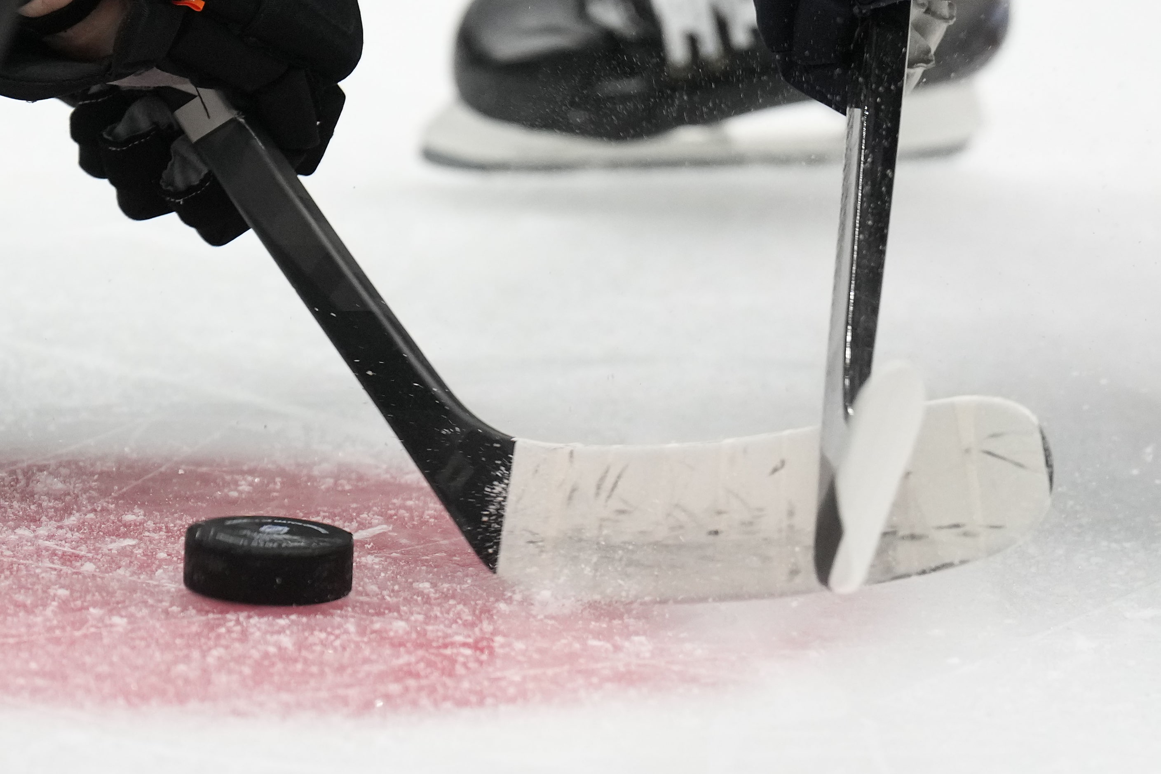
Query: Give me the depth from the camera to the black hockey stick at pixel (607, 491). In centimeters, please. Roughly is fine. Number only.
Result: 95
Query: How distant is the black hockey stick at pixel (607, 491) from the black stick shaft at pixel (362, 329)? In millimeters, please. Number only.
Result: 148
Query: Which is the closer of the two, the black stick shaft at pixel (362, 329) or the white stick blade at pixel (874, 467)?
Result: white stick blade
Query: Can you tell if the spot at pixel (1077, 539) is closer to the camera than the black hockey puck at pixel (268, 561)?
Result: No
